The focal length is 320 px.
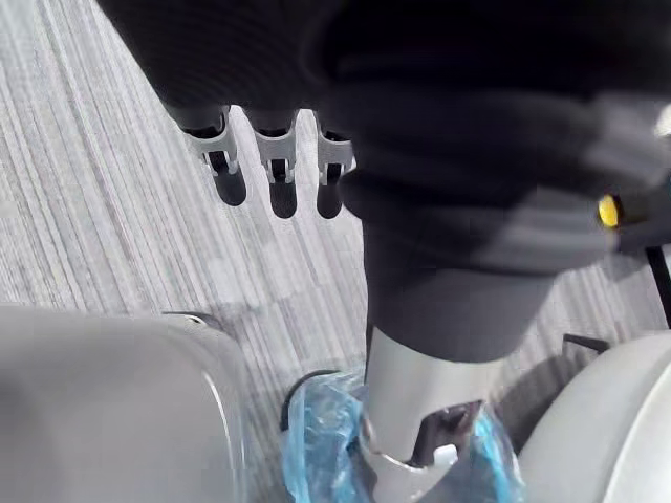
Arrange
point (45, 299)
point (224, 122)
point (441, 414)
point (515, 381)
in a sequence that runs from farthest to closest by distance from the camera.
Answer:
point (515, 381), point (45, 299), point (224, 122), point (441, 414)

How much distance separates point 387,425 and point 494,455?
1.197 ft

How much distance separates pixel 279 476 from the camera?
54.5 centimetres

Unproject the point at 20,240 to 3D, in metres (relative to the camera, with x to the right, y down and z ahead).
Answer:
(-0.451, -0.027, 0.438)

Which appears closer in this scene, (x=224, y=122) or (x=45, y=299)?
(x=224, y=122)

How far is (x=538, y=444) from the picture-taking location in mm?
551

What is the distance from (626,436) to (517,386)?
359 millimetres

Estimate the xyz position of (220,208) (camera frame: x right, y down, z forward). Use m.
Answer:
(-0.216, -0.092, 0.555)

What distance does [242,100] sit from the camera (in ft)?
0.253

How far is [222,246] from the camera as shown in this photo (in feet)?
1.798

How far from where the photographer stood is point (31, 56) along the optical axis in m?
0.466

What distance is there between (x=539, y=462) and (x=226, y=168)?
652 millimetres

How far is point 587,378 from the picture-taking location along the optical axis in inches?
23.76

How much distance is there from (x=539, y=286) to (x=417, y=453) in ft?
0.266

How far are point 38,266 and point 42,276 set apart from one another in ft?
0.047

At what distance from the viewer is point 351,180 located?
0.063 m

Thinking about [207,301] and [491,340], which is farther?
[207,301]

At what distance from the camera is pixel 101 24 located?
0.510m

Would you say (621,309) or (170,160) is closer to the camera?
(170,160)

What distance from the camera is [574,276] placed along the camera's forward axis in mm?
992

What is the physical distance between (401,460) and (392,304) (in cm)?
8.3

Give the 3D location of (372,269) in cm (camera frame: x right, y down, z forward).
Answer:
(0.6, 0.2, 6.9)

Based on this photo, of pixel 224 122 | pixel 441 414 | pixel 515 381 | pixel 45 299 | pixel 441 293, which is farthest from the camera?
pixel 515 381
